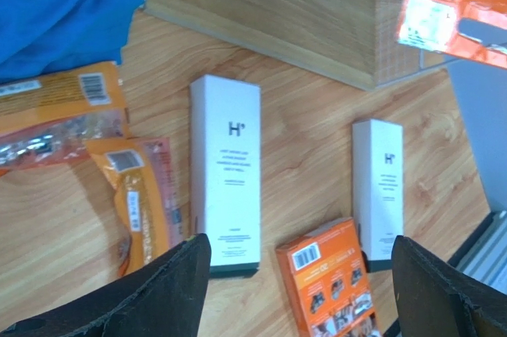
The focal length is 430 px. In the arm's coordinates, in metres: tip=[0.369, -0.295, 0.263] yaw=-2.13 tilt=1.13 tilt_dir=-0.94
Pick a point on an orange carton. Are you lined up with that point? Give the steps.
Orange carton: at (321, 262)
Going straight down, the gripper lands at: (105, 241)
Error right in the picture ~ 0.211 m
Error up in the picture ~ -0.019 m
Picture right, in the arm's axes = (cos(yaw), sin(yaw)) = (cos(-2.13), sin(-2.13)) = (-0.531, -0.848)
Picture up, in the arm's axes = (-sin(yaw), cos(yaw)) = (0.848, -0.531)
Move = error right * picture right + error up * picture up = 0.211 * (-0.531, -0.848) + (-0.019) * (0.848, -0.531) = (-0.128, -0.169) m
Target = tip + move = (0.369, -0.295) + (-0.128, -0.169) = (0.241, -0.464) m
Distance to move = sqrt((-0.128)**2 + (-0.169)**2) = 0.212 m
Lined up (within 0.02 m)? 0.212 >= 0.02, so no
